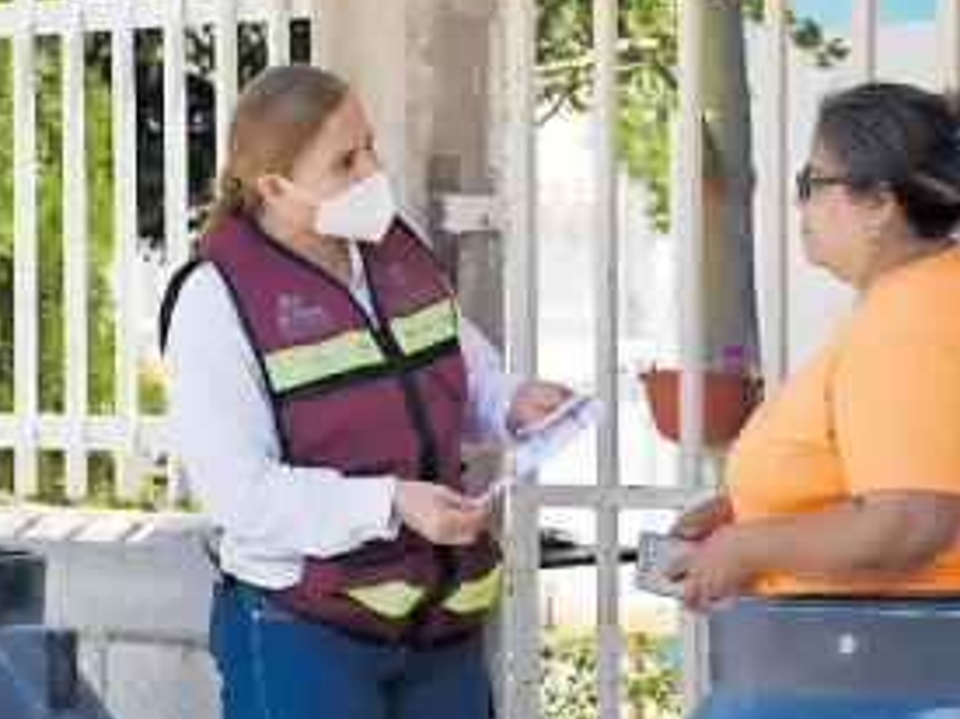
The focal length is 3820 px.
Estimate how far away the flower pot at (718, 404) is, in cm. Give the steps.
Opposite edges: (645, 396), (757, 401)
Actual span ~ 18.9 cm
Span in pixels = sqrt((757 - 645)**2 + (401 - 396)**2) = 112 px
Depth = focal length * actual span / span in pixels = 3820 * 18.9 / 112 = 644.6 cm
